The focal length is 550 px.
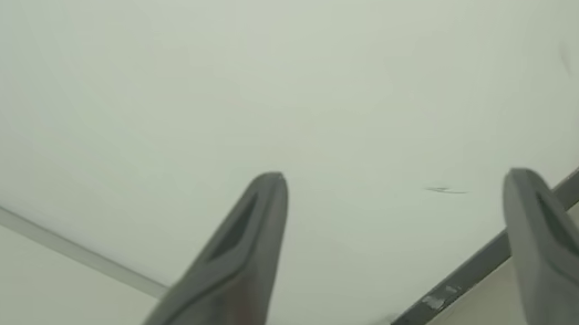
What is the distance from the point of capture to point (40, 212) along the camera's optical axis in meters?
1.021

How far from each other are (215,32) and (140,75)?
0.136 meters

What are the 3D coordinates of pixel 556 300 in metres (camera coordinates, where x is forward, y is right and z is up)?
(0.077, 0.041, -0.021)

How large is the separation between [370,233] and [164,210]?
352 mm

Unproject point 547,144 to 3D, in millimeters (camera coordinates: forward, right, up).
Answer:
(764, 378, 29)

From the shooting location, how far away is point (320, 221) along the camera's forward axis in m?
0.918

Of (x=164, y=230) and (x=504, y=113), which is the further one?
(x=164, y=230)

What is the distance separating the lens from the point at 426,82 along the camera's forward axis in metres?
0.751

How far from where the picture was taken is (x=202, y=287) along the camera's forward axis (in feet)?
0.280

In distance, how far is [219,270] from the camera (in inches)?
3.49

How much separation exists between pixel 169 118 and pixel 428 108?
15.13 inches

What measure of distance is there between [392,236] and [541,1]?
0.429 metres

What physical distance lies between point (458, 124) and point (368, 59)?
16.2 centimetres

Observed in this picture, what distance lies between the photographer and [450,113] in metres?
0.768

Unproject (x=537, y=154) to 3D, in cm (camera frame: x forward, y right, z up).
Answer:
(77.3, 36.7, 1.4)

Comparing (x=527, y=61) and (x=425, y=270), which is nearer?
(x=527, y=61)

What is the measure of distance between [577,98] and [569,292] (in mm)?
746

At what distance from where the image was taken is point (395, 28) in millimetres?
718

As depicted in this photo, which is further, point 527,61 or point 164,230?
point 164,230

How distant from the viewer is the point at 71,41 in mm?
820

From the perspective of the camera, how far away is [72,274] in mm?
1047
